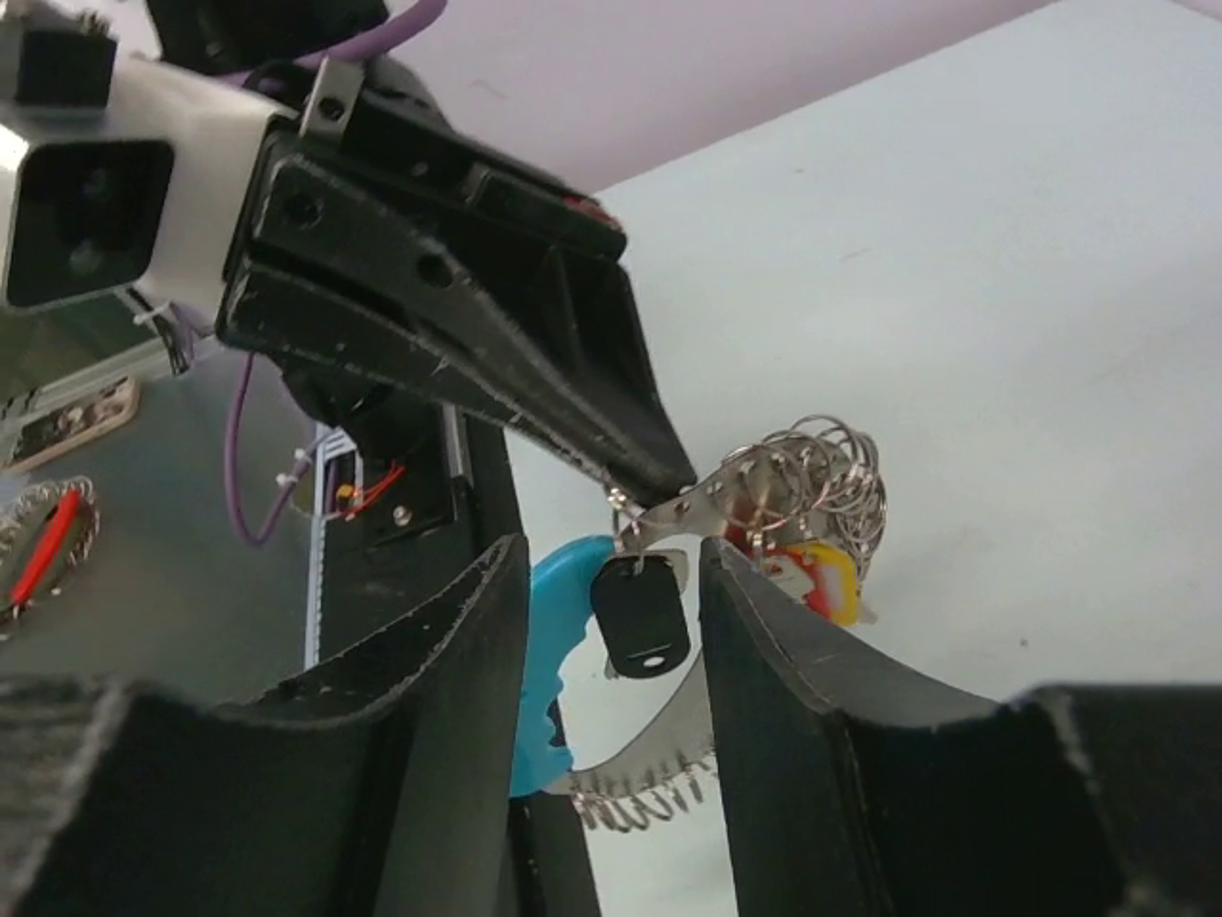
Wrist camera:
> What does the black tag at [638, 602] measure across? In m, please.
Around 0.021 m
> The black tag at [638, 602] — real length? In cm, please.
Around 3.2 cm
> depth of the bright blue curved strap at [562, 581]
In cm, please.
Around 18.7 cm
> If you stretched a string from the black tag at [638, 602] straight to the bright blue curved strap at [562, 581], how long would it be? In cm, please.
Around 2.0 cm
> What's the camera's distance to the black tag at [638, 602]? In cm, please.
Around 18.6 cm
